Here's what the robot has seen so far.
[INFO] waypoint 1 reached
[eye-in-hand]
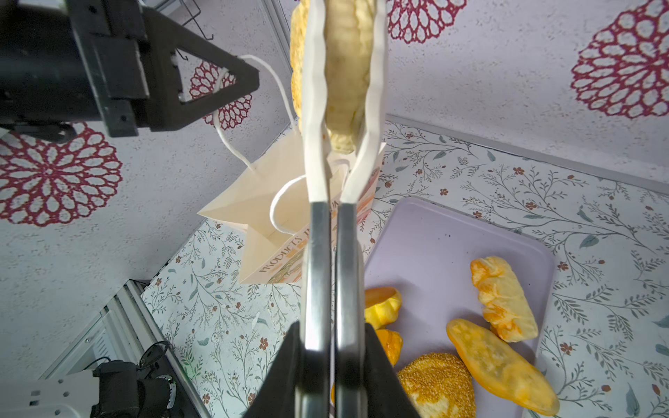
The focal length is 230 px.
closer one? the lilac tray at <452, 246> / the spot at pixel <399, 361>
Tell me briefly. Looks like the spot at pixel <399, 361>.
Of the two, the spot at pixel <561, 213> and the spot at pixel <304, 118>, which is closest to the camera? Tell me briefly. the spot at pixel <304, 118>
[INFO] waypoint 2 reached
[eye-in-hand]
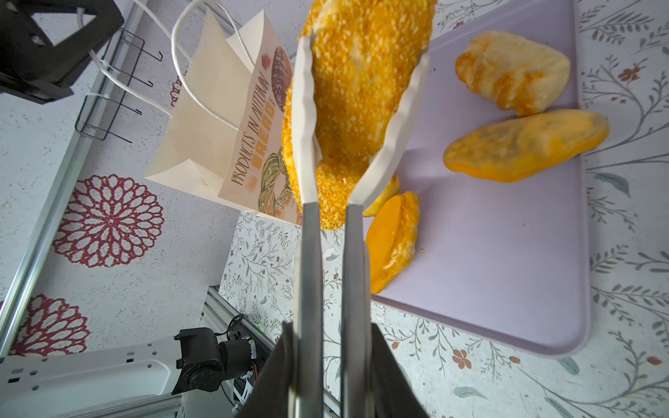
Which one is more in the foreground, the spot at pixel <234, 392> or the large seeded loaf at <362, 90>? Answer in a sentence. The large seeded loaf at <362, 90> is closer to the camera.
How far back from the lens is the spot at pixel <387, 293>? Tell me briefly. 322 millimetres, roughly.
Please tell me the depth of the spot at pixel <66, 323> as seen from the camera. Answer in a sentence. It's roughly 518 millimetres from the lens.
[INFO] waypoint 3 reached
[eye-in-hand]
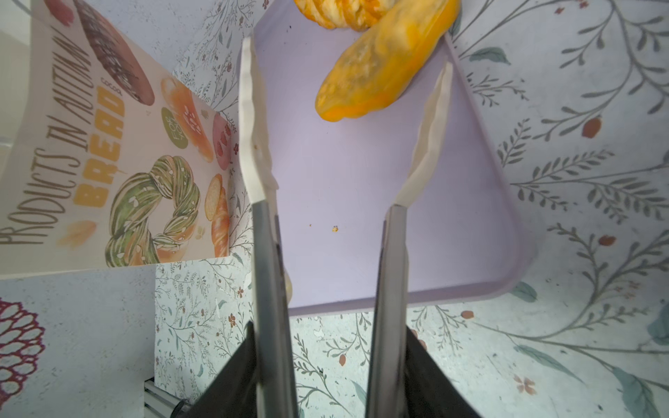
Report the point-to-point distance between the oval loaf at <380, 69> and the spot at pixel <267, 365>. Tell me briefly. About 184 millimetres.
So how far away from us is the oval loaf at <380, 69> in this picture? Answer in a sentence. The camera is 176 millimetres from the oval loaf at <380, 69>.
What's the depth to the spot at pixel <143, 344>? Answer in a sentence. It's about 580 millimetres away.
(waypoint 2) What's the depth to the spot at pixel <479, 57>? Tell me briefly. 257 millimetres.
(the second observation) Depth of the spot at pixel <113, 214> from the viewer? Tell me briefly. Depth: 565 millimetres.
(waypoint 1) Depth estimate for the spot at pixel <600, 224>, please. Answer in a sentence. It's roughly 385 millimetres from the lens.
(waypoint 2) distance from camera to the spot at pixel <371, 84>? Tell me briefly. Approximately 108 millimetres.
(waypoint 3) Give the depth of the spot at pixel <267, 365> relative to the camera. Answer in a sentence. I'd estimate 71 millimetres.
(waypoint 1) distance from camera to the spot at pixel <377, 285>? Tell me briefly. About 433 millimetres from the camera.
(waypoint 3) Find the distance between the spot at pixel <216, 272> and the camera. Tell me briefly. Roughly 391 millimetres.
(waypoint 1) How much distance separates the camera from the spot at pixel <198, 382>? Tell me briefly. 437 millimetres from the camera.
